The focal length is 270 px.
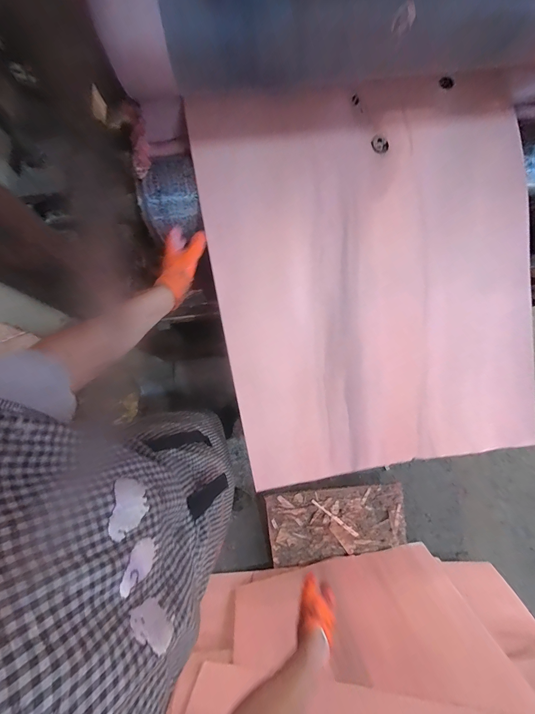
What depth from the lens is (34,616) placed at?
172mm

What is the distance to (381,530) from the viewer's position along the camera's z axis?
120.4 cm

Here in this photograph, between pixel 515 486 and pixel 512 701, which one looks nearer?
pixel 512 701

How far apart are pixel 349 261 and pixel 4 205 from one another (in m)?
0.684

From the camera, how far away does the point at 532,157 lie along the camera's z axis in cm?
68.4

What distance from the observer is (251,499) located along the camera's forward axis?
129.1cm

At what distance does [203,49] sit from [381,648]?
1.692m

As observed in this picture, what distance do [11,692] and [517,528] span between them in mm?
1946

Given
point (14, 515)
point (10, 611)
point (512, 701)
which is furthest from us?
point (512, 701)

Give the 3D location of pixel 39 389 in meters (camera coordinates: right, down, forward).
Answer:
(-0.304, 0.042, 0.372)

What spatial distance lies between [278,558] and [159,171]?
1472 mm

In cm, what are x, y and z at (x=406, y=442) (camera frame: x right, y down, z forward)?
(39.2, 23.6, 76.8)

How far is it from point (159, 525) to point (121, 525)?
0.052 meters

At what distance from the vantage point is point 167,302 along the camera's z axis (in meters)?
0.516

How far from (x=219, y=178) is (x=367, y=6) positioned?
0.459 meters

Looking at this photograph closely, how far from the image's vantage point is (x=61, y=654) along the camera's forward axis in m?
0.172

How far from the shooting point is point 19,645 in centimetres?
16.0

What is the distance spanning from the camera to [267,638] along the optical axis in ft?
3.037

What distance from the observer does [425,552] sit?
1103mm

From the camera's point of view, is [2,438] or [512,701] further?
[512,701]

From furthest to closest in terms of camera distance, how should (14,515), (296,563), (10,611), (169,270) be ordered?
1. (296,563)
2. (169,270)
3. (14,515)
4. (10,611)

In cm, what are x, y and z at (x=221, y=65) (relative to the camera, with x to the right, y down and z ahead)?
(-10.5, -67.4, 61.8)
